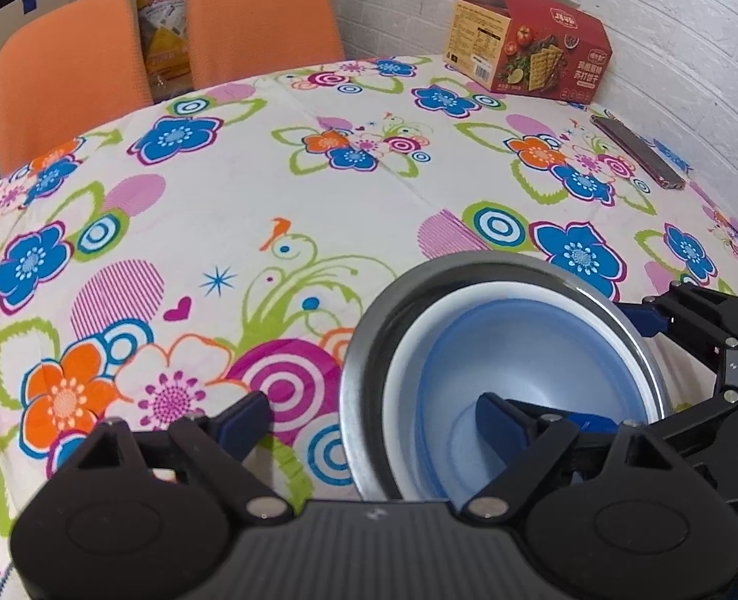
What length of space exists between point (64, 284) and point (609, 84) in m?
0.73

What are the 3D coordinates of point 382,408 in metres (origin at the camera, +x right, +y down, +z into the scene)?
(0.004, 0.032, 0.108)

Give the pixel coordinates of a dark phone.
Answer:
[636,149]

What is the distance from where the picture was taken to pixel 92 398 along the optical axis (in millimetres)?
143

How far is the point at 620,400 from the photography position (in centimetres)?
12.5

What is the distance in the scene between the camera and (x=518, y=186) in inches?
11.13

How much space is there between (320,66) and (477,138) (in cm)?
23.2

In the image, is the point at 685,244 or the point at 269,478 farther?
the point at 685,244

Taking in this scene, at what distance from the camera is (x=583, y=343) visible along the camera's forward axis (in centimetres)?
13.8

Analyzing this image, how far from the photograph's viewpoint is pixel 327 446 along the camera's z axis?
0.487ft

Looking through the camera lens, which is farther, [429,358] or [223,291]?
[223,291]

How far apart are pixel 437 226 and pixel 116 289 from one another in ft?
0.66

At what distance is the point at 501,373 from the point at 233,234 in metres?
0.17

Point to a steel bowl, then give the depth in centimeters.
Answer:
[363,354], 11.8 centimeters

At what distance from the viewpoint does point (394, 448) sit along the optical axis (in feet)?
0.33

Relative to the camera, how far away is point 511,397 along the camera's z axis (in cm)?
14.9

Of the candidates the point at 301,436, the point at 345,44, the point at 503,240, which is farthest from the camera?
the point at 345,44

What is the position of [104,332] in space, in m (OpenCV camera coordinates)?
(-0.141, 0.017, 0.164)

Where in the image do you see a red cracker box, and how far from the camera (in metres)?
[535, 45], 0.367 metres

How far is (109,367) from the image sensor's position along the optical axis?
153 mm
